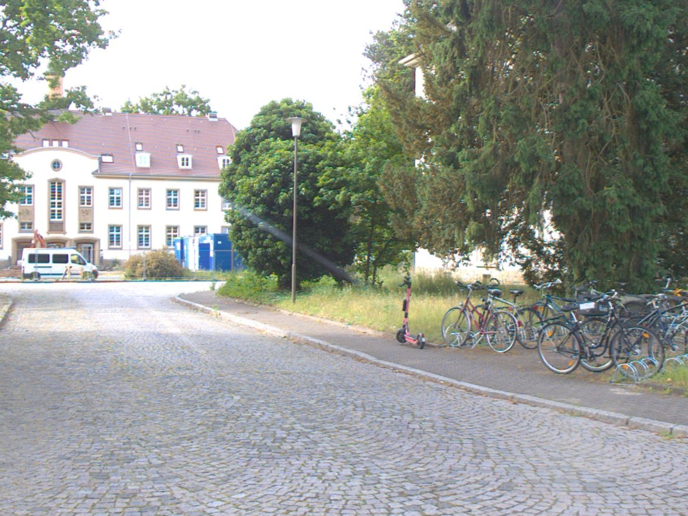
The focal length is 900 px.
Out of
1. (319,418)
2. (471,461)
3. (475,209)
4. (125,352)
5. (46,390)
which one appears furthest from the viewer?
(475,209)

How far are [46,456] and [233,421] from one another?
6.50ft

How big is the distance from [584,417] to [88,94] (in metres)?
36.9

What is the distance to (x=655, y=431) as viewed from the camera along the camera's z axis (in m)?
8.93

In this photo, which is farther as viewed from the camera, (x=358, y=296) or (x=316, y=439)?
(x=358, y=296)

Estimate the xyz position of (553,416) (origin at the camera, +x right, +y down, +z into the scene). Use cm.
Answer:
(217, 156, 941)

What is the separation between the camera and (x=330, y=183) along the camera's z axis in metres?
30.2

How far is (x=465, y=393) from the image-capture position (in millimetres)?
11327

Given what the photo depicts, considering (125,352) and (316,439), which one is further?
(125,352)

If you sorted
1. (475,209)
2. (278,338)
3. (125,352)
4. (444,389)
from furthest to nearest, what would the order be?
(475,209) > (278,338) > (125,352) > (444,389)

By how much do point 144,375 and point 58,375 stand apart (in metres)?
1.22

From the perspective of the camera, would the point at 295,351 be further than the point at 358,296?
No

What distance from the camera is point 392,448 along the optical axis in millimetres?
7447

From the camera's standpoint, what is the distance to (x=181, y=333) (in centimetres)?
1883

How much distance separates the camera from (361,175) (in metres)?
28.7

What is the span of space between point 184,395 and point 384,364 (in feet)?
15.7

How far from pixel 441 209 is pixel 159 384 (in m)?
13.2

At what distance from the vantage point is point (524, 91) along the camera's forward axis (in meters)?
21.6

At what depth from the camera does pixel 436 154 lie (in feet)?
73.5

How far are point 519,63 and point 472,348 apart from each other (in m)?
9.02

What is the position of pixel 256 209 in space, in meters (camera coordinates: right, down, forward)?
(-2.89, -1.54, 29.82)

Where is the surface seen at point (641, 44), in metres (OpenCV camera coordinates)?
(6.48, -4.43, 19.84)

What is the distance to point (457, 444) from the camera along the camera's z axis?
7.59m
